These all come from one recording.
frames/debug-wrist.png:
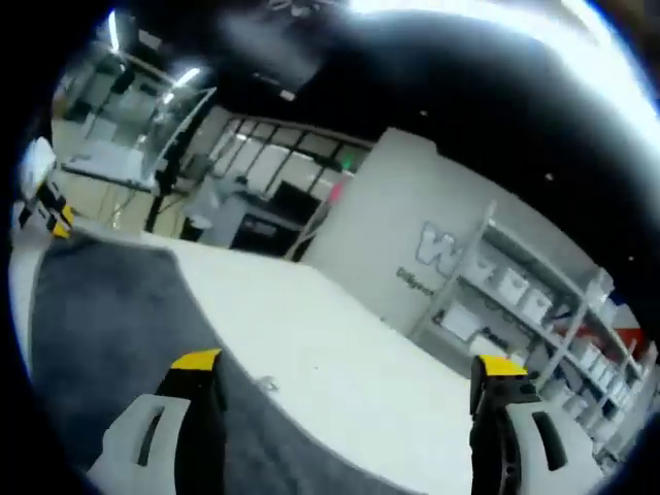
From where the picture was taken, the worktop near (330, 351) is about 0.5 metres away.
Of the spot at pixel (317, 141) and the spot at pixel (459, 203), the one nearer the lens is the spot at pixel (459, 203).
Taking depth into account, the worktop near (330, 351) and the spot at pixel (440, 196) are 2.5 metres apart.
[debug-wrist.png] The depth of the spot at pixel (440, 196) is 2.5 metres.
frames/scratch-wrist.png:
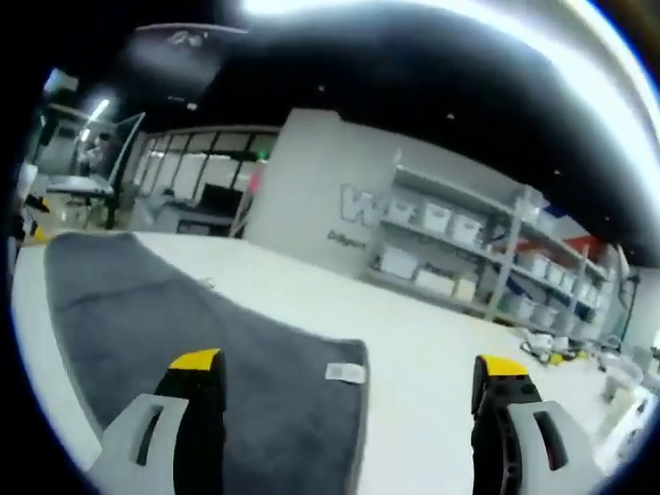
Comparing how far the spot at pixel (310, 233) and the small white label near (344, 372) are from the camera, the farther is the spot at pixel (310, 233).
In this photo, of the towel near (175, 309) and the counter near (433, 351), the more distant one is the counter.
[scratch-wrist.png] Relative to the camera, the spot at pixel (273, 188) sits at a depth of 2.8 metres.
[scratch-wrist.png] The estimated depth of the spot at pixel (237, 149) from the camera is 3.5 metres.
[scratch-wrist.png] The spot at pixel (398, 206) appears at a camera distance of 2.2 metres.
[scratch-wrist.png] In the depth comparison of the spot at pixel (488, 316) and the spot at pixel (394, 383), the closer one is the spot at pixel (394, 383).
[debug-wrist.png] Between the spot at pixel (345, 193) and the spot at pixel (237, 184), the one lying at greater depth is the spot at pixel (345, 193).
